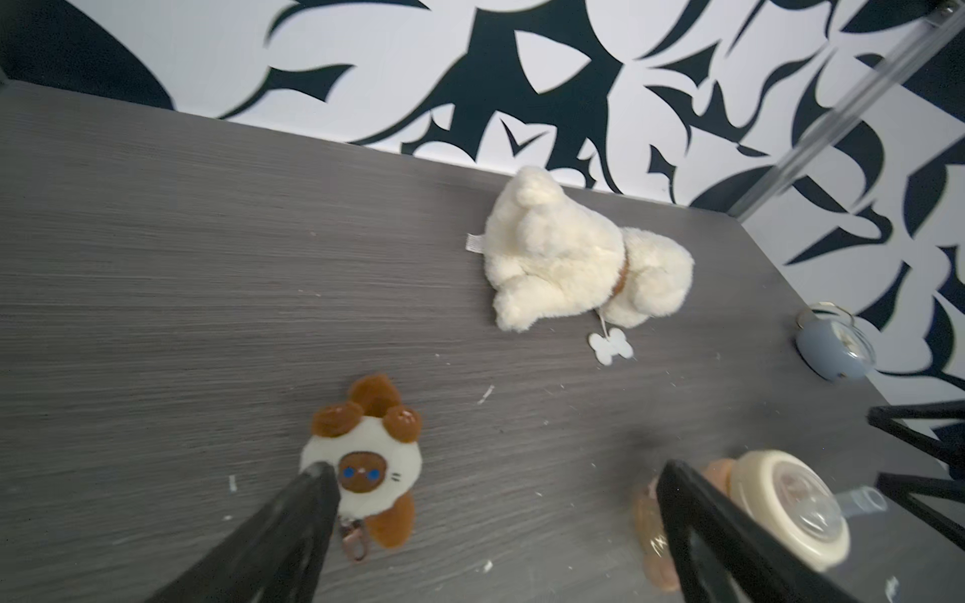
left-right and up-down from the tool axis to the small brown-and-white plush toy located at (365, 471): 0.079 metres left and 0.101 metres down
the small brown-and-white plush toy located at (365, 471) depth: 0.209 metres
